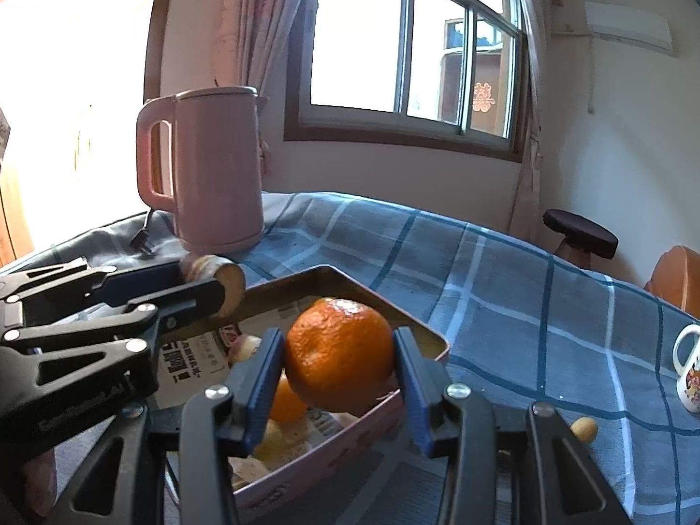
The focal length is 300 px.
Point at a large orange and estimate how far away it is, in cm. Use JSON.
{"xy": [340, 359], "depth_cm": 9.9}
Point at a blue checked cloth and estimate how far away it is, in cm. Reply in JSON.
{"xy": [533, 327], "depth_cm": 26.7}
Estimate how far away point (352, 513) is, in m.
0.121
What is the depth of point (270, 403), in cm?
9.0
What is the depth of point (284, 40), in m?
0.820
